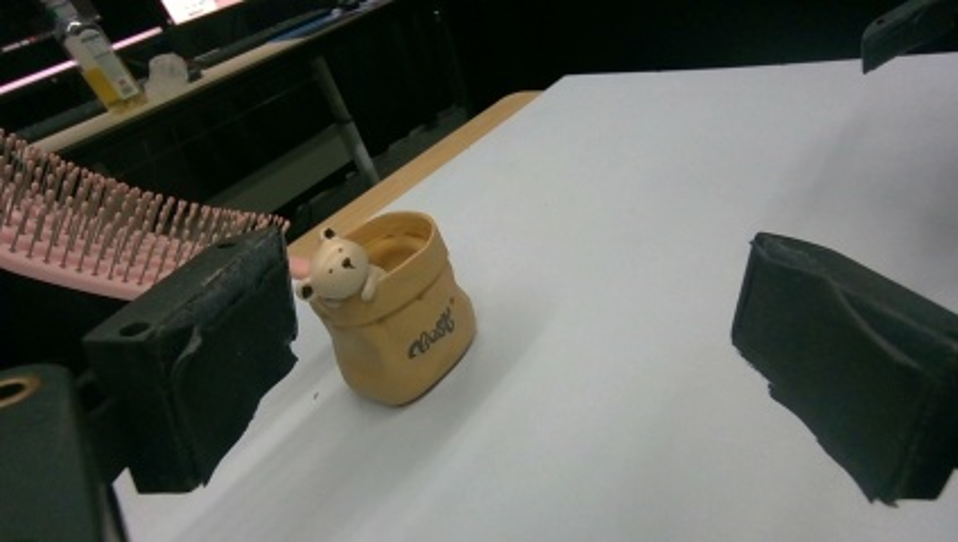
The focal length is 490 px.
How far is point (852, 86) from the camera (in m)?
0.404
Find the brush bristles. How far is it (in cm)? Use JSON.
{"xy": [102, 231], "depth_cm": 19.6}
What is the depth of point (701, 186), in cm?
35.4
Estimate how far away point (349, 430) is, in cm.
26.7
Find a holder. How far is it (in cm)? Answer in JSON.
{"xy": [398, 315], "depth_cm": 24.1}
